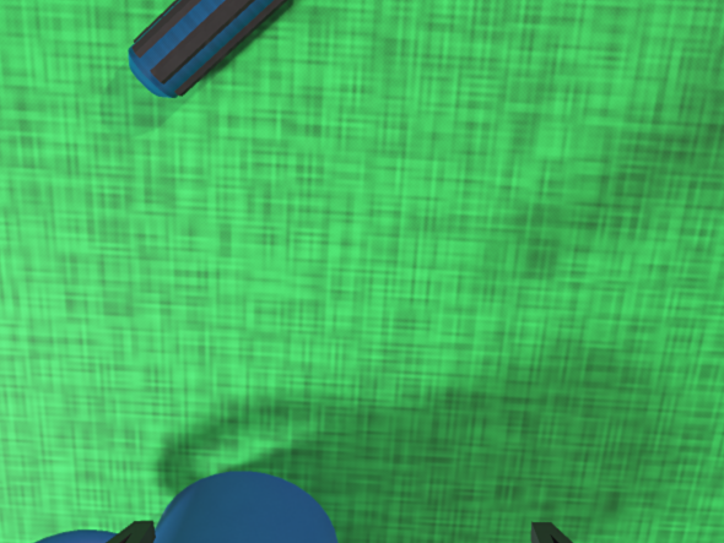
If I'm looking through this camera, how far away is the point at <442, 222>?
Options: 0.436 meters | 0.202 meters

0.202 meters

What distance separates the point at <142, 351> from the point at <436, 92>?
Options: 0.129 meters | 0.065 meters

0.129 meters

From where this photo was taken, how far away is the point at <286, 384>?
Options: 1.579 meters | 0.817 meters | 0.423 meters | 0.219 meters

0.219 meters

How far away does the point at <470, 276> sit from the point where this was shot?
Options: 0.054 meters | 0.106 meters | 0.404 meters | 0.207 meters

0.207 meters

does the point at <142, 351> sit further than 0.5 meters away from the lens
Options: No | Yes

No

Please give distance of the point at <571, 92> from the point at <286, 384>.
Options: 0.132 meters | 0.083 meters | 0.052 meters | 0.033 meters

0.132 meters

